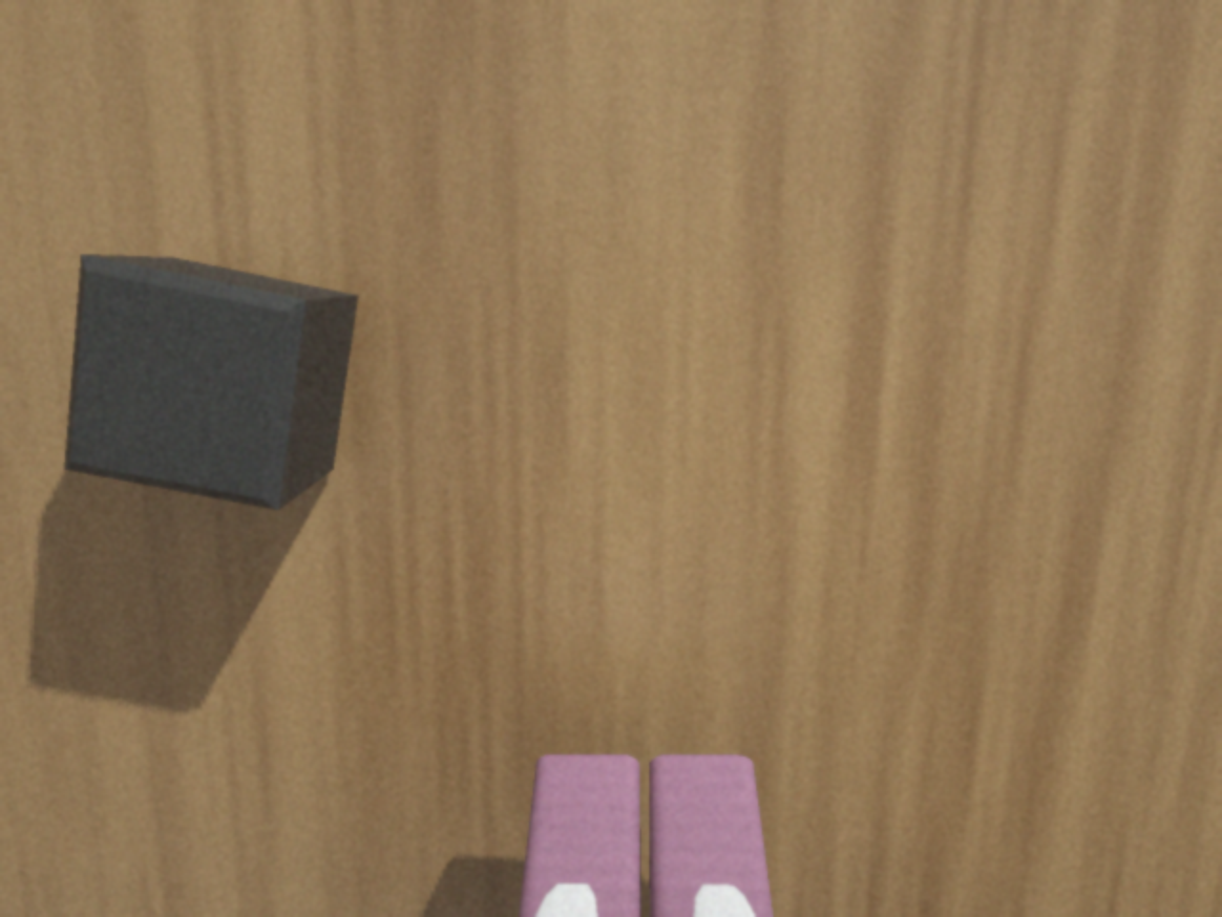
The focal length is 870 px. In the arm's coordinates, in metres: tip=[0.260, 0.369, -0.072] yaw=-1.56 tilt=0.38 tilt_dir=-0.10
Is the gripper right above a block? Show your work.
Block: at (207, 379)
Spot straight below the gripper: (639, 748)
Error right in the image ≈ -0.037 m
Error up in the image ≈ 0.045 m
Image right, in the arm's axes = (cos(yaw), sin(yaw)) = (cos(-1.56), sin(-1.56)) = (0.011, -1.000)
Image up, in the arm's axes = (-sin(yaw), cos(yaw)) = (1.000, 0.011)
Move = error right × image right + error up × image up = -0.037 × (0.011, -1.000) + 0.045 × (1.000, 0.011) = (0.045, 0.037) m
New position = tip + move = (0.260, 0.369) + (0.045, 0.037) = (0.305, 0.406) m
Length of the move = √(0.045² + 0.037²) = 0.058 m
Lined up (within 0.02 m)? 0.058 ≥ 0.02, so no
